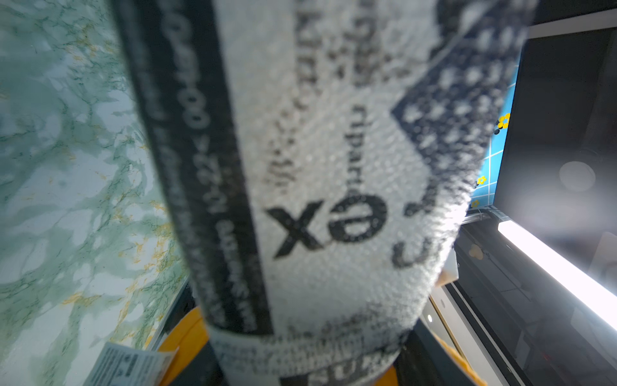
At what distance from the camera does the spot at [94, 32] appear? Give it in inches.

Estimated at 14.2 inches.

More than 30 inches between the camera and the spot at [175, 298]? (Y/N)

N.

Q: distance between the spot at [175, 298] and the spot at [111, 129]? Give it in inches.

Just about 12.0 inches.

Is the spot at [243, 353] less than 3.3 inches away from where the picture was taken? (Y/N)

Y.

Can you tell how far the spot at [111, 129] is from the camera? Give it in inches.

The camera is 14.0 inches from the spot at [111, 129].

